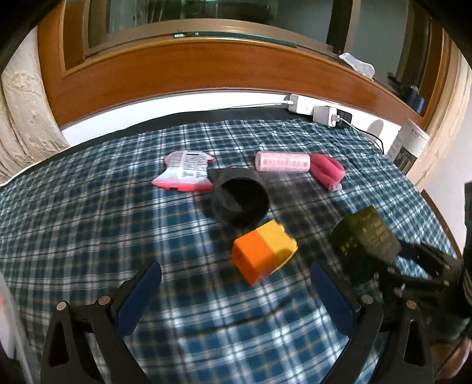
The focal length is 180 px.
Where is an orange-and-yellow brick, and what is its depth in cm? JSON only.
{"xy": [259, 252], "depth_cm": 12.5}
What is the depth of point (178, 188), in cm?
18.6
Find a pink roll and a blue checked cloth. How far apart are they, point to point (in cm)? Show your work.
Pink roll: pixel (268, 162), depth ~ 21.2 cm
Blue checked cloth: pixel (81, 221), depth ~ 15.3 cm
Offset across the image ~ 23.0 cm
Depth offset = 21.2 - 15.3 = 5.9 cm
Distance = sqrt(offset across the image**2 + depth offset**2) = sqrt(23.0**2 + 5.9**2) = 23.7 cm
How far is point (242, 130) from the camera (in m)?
0.299
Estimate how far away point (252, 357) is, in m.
0.100
